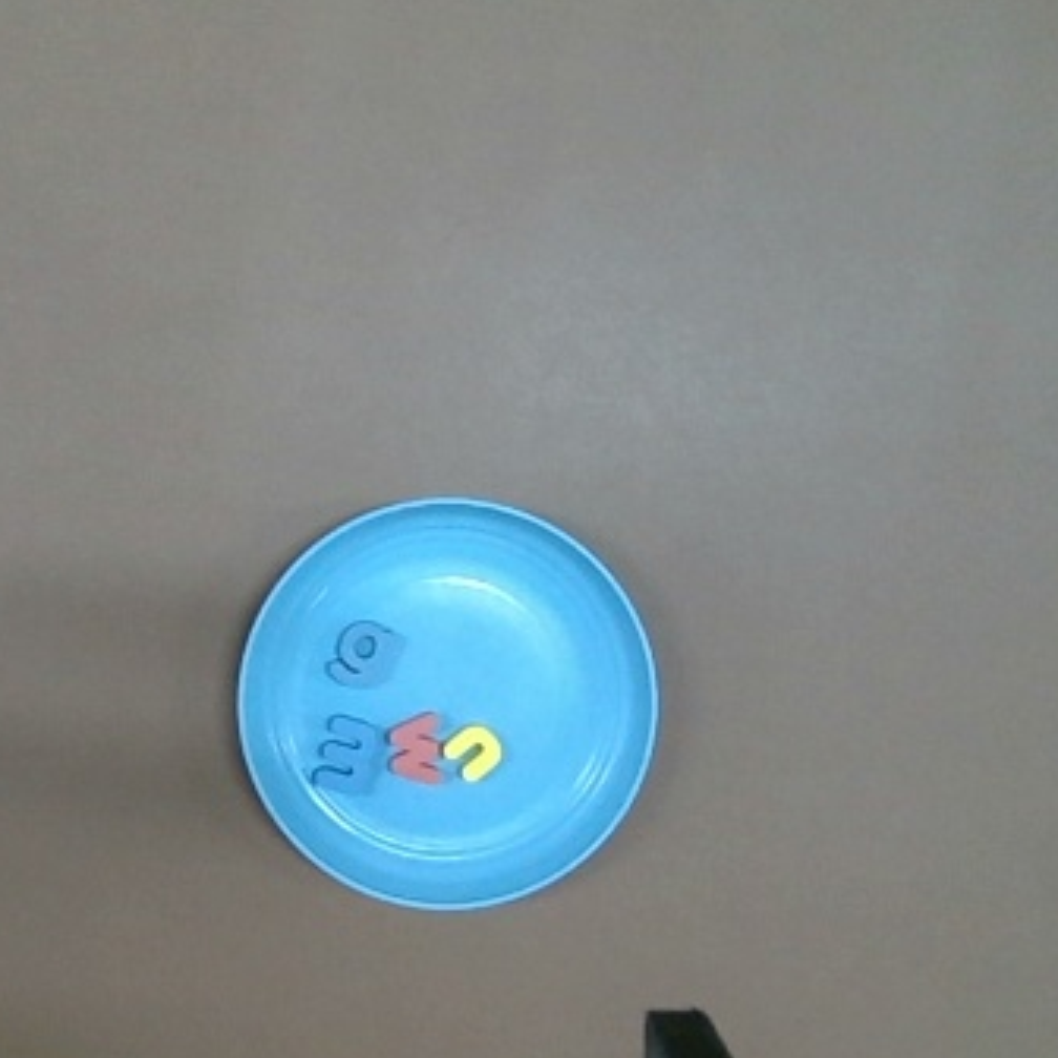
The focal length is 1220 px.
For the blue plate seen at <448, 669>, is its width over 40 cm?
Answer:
No
